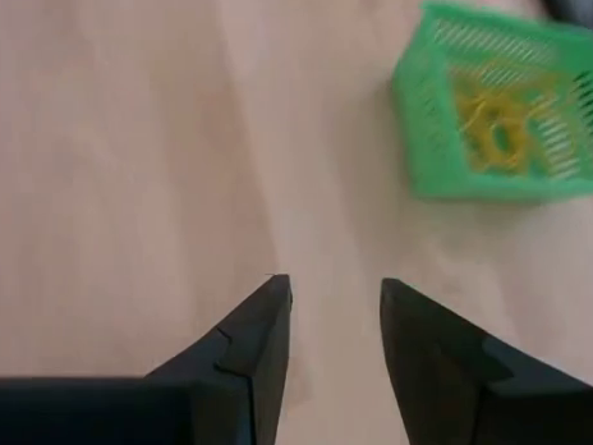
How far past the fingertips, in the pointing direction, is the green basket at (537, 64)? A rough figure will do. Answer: 22 cm in the pointing direction.
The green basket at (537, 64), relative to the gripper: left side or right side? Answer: For the green basket at (537, 64), it's right.
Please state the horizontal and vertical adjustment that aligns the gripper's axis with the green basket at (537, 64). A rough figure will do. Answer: The gripper should go 16 cm right and 6 cm up.
